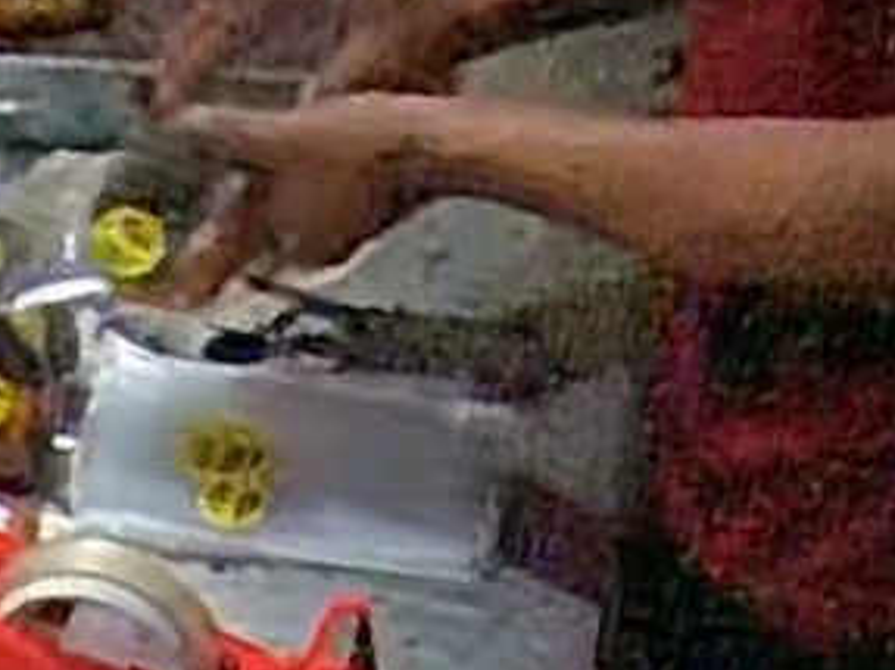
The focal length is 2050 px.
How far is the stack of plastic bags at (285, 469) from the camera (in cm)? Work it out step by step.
Edge pixels: (79, 428), (499, 494)
Actual size ≈ 20.6 cm
Size in the image = sqrt((499 - 79)^2 + (494 - 428)^2) = 425 px
Depth = focal length * actual size / size in the image = 2050 * 20.6 / 425 = 99.4 cm
